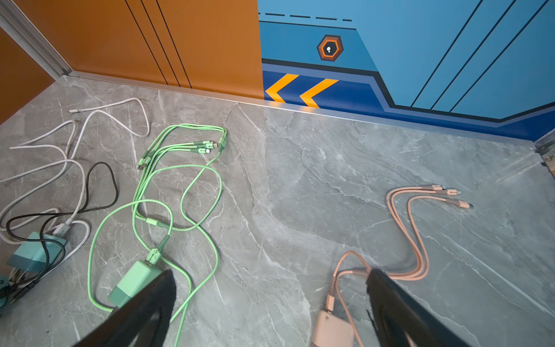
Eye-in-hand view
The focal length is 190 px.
how far should the hand go to the side and up or down to be in front of the pink plug at (x=330, y=330)
Round it. Tell me briefly. -> 0.06 metres to the right and 0.16 metres down, roughly.
Would the gripper still be short of the pink plug at (x=330, y=330) after advancing 0.13 metres in the direction it points? Answer yes or no. -> no
